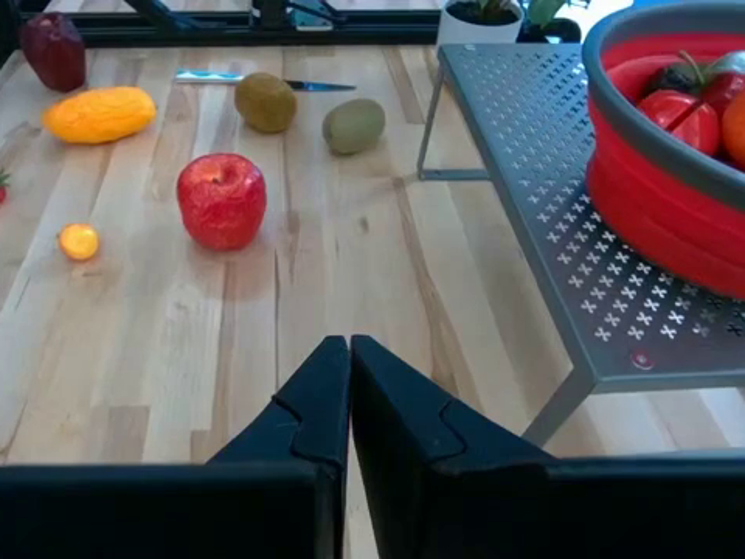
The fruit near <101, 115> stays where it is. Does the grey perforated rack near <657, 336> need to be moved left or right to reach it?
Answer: left
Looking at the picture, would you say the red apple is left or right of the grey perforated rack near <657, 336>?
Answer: left
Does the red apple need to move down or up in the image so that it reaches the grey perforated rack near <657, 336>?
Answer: down
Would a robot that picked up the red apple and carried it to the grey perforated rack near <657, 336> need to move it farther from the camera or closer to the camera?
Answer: closer
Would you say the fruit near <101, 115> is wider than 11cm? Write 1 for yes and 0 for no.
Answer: 0
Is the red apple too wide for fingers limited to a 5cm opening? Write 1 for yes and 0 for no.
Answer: 1
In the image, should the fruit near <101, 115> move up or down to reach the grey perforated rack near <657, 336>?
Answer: down
